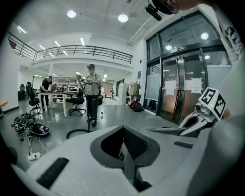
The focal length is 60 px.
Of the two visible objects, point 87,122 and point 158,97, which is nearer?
point 87,122

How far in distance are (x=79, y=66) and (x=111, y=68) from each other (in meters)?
2.263

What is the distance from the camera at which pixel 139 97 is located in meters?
2.790

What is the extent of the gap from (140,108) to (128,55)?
3867 millimetres

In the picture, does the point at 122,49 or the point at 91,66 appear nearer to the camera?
the point at 91,66

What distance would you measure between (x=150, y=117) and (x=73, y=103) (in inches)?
115.81

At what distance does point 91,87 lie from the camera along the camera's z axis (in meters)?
1.362

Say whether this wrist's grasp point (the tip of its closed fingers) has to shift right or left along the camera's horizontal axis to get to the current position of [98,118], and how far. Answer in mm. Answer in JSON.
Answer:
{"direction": "left", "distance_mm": 805}

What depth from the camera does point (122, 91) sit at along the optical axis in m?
4.359

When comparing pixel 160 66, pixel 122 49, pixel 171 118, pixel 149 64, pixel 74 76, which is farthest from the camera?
pixel 74 76

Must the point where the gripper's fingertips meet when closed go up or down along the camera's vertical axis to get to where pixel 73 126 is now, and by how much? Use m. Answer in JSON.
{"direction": "down", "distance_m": 0.651}

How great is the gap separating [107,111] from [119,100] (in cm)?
228.0

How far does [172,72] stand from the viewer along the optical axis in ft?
5.638

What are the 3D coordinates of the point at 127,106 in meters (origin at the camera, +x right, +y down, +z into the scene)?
(0.373, 0.598, 3.738)

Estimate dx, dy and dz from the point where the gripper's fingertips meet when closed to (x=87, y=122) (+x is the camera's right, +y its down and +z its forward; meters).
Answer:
(-0.969, 0.643, 1.268)

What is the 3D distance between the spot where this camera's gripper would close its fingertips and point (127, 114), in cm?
234.9

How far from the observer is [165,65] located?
1.957 meters

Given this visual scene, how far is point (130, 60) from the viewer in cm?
387.0

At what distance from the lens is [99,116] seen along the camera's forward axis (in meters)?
1.890

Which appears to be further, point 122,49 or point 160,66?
point 122,49

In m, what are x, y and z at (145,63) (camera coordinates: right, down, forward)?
(1.341, -1.972, 2.912)

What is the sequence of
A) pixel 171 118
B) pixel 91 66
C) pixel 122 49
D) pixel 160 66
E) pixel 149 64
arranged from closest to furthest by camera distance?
pixel 91 66, pixel 171 118, pixel 160 66, pixel 149 64, pixel 122 49

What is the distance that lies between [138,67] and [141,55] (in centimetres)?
76.9

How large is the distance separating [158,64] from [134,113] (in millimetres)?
2630

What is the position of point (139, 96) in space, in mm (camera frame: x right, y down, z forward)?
(870, -61, 2789)

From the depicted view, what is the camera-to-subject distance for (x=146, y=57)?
9.472 ft

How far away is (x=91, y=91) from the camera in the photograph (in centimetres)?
136.7
